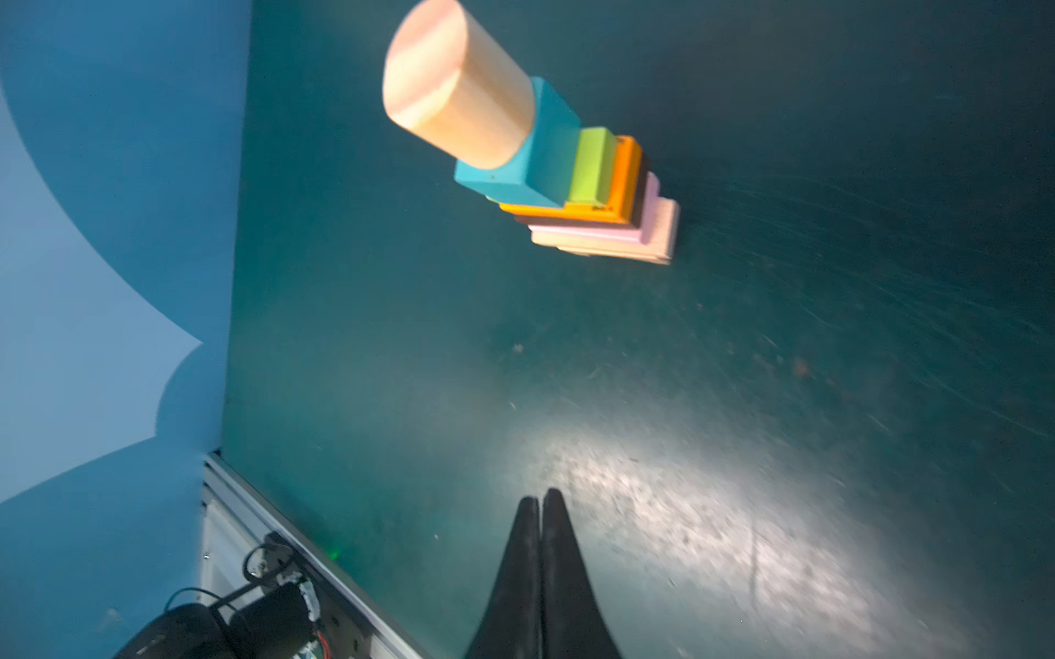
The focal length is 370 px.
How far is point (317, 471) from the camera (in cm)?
40.9
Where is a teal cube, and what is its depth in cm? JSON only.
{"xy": [533, 179], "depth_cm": 11.5}
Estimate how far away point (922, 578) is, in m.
0.158
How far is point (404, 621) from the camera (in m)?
0.333
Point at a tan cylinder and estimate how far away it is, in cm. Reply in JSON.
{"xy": [459, 94], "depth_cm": 8.8}
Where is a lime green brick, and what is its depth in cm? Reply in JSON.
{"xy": [595, 156], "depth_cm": 13.1}
